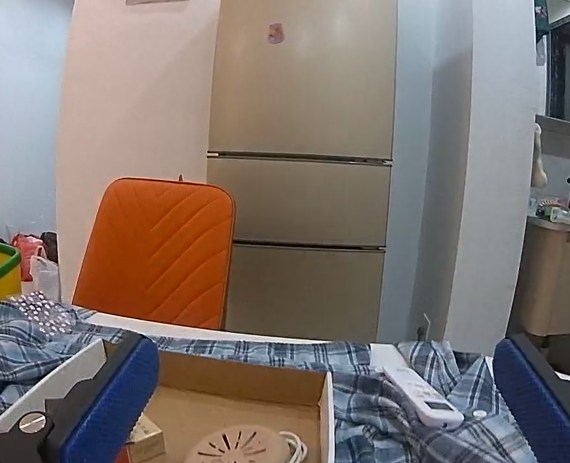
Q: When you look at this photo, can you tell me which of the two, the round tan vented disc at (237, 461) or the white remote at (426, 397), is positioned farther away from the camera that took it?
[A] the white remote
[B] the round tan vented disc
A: A
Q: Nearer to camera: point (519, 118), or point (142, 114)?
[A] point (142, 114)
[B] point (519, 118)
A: B
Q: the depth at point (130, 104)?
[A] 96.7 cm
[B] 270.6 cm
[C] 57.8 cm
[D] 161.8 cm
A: D
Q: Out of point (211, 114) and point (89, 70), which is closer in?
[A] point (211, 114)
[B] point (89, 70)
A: A
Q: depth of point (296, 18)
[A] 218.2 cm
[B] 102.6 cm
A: B
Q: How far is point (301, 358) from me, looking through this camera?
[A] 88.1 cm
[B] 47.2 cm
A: B
